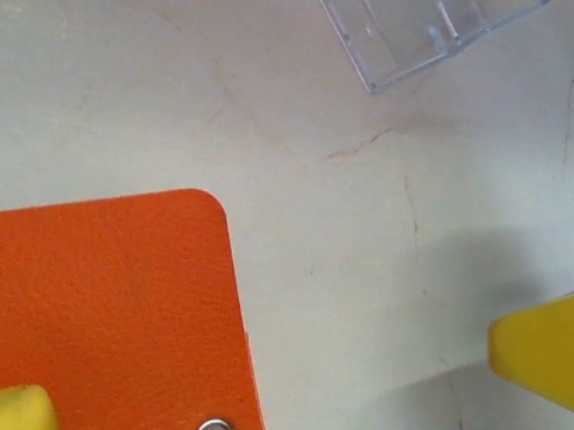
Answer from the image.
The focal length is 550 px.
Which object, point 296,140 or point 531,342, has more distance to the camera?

That would be point 296,140.

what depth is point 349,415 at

Maybe 161 millimetres.

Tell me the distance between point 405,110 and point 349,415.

Somewhere around 107 millimetres.

